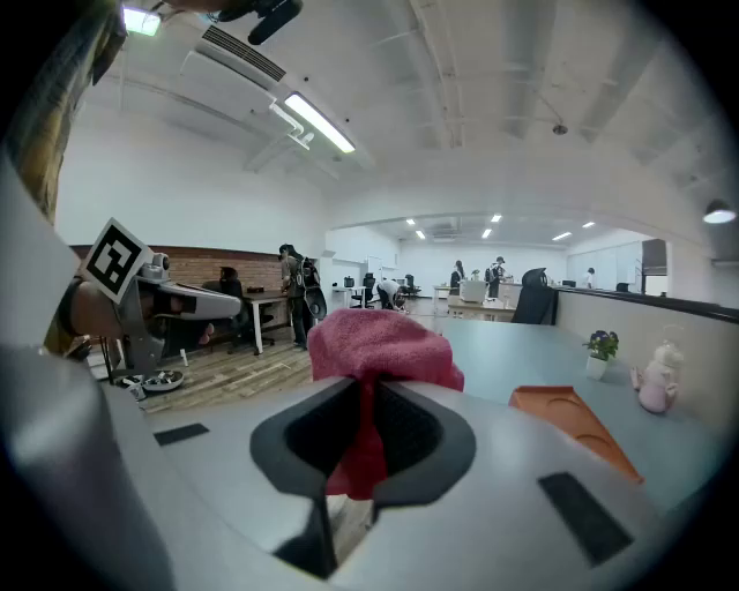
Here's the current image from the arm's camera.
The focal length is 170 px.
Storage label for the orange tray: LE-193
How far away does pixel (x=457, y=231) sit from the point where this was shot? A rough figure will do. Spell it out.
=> seventeen feet
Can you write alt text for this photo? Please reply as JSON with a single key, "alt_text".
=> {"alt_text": "Fisheye view from a gripper holding a piece of fabric beside a table, with people and desks in a bright open office behind."}
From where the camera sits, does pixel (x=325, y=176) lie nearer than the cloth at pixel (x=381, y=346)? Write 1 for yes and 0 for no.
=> 0
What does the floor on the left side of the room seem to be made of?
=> Wood or wood-look planks
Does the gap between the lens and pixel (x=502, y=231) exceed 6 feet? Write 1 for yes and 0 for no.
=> 1
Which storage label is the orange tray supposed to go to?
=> The orange tray should go to LE-193.
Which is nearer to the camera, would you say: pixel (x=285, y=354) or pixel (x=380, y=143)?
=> pixel (x=285, y=354)
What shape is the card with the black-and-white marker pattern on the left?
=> It is a square, tilted so that it looks a bit like a diamond.
